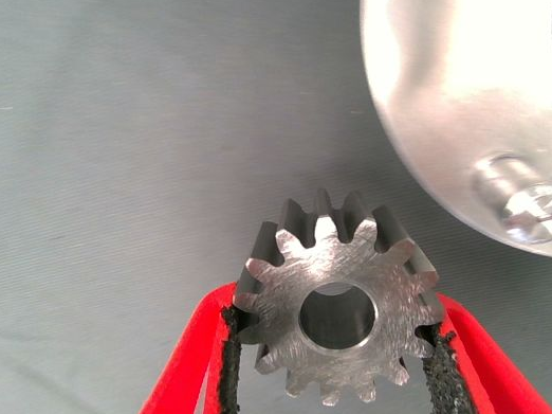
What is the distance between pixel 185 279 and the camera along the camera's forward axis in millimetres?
145

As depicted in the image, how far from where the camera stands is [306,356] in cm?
8.3

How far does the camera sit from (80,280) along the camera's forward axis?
152mm

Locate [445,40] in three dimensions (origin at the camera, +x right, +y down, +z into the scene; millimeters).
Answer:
(41, -40, 97)

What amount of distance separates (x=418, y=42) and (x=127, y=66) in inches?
3.18

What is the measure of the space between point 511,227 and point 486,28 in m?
0.05

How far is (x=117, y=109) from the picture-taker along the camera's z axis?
0.410 feet

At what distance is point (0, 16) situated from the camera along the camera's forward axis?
120mm

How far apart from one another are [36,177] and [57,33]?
48 mm

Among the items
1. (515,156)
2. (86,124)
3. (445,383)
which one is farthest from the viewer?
(86,124)

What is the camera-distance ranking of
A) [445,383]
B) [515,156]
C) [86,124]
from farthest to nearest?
[86,124]
[515,156]
[445,383]

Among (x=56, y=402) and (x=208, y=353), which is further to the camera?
(x=56, y=402)

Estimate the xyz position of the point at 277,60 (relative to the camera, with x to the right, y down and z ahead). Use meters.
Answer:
(0.000, -0.040, 0.112)

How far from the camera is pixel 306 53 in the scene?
0.11m

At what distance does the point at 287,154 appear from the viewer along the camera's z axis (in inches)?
4.81

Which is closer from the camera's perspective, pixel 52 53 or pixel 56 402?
pixel 52 53

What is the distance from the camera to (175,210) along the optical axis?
0.444 feet

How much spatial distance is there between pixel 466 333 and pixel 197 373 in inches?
1.96

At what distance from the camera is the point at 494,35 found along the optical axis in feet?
0.31

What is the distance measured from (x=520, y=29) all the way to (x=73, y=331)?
178 millimetres

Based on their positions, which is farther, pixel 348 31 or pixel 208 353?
pixel 348 31

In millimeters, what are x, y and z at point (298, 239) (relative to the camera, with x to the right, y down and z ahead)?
(4, 6, 77)

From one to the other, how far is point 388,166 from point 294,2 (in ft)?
0.17
